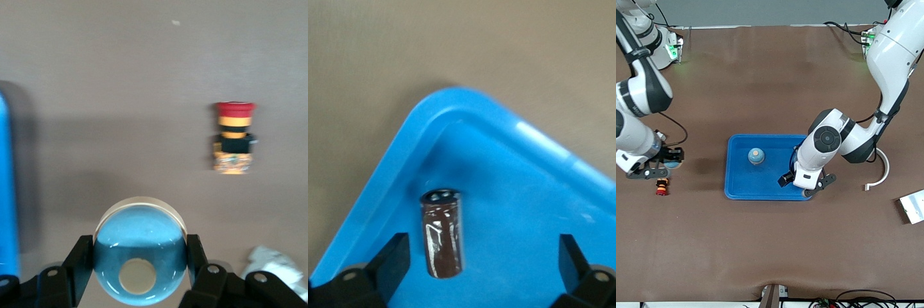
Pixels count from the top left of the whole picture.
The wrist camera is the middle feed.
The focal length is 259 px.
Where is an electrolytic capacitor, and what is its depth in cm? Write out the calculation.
Location: (443, 234)
Endpoints: (440, 190), (444, 278)
Span in the image = √((444 − 440)² + (278 − 190)²) = 88 px
Actual span ≈ 6.0 cm
Distance from the camera = focal length × actual span / span in the image = 259 × 6.0 / 88 = 17.7 cm
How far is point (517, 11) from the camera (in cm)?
18.2
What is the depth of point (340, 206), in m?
0.19
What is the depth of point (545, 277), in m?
0.23
